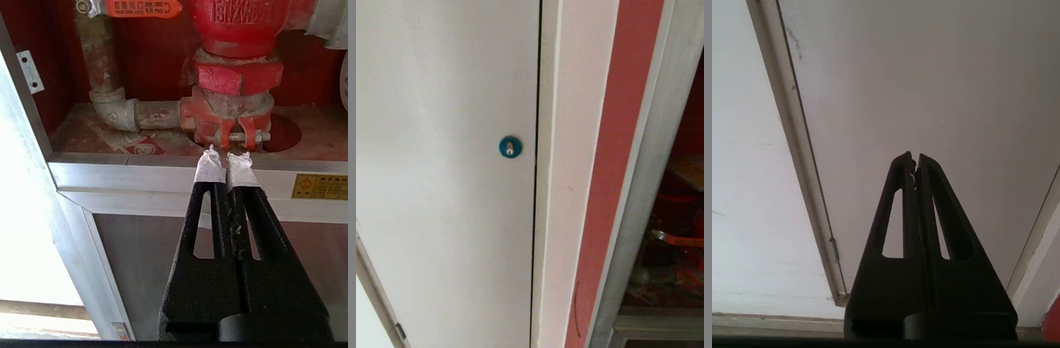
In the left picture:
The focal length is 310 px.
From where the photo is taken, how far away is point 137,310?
550mm

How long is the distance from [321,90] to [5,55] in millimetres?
374

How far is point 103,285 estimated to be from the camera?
1.659ft

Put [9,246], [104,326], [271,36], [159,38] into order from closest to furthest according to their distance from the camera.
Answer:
1. [271,36]
2. [159,38]
3. [104,326]
4. [9,246]

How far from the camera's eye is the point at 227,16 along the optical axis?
0.268 meters

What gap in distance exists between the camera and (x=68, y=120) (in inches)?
17.40

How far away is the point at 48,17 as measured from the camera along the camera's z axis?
38.9 centimetres

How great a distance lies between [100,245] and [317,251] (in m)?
0.285

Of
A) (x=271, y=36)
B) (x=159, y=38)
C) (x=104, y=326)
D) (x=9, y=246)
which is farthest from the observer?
(x=9, y=246)

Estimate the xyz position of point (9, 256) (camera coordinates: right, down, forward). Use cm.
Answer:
(-44.7, 22.5, 89.4)

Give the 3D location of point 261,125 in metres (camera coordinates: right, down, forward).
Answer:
(0.096, -0.053, 0.341)

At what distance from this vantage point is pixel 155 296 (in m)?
0.511

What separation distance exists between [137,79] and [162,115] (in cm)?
8.5

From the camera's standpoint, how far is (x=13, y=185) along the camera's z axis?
714 millimetres

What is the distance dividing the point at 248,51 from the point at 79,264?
373 mm

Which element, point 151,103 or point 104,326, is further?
point 104,326

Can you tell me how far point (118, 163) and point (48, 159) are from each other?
8.1 cm

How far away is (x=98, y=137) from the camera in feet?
1.345

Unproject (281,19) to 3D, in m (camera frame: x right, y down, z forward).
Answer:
(0.095, -0.136, 0.270)

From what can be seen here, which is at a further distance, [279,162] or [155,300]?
[155,300]

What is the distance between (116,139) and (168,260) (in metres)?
0.180

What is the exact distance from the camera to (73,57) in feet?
1.438

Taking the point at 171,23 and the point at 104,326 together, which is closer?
the point at 171,23
